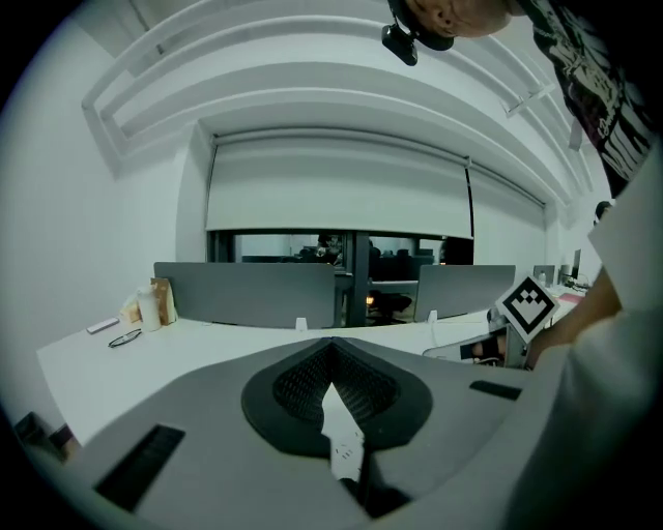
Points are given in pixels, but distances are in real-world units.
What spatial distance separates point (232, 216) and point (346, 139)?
793 mm

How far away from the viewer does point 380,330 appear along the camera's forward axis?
0.556 m

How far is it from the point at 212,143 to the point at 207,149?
0.066 metres

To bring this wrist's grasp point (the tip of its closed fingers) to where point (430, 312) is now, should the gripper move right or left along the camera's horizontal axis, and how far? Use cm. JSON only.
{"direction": "right", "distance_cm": 41.8}

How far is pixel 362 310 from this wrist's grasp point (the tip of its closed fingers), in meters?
0.823

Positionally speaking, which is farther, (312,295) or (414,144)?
(414,144)

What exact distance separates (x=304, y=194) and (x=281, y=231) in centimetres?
26.5

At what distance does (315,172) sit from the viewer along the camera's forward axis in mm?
780

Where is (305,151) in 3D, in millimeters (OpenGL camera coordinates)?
(-138, 633, -766)

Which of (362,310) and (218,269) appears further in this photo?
(362,310)

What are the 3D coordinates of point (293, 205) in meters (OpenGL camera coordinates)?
(-0.190, 0.309, -0.789)

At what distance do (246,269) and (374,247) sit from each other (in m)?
0.687

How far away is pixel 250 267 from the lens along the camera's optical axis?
0.511 metres

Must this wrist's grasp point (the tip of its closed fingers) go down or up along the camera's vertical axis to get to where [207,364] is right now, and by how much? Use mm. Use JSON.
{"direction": "down", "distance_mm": 219}

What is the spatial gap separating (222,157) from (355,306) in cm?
121.4

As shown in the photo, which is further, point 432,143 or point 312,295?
point 432,143

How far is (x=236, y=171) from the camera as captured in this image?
750 mm

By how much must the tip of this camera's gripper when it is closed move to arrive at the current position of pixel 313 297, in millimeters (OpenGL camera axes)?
(-64, -66, -427)

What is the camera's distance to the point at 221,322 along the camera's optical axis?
20.84 inches

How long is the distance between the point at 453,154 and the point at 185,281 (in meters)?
1.678

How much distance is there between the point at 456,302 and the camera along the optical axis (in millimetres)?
586

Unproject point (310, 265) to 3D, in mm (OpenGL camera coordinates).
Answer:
(-65, -7, -525)

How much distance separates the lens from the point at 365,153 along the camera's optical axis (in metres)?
0.786

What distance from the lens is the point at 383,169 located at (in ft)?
2.621

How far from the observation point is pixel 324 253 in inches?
36.87
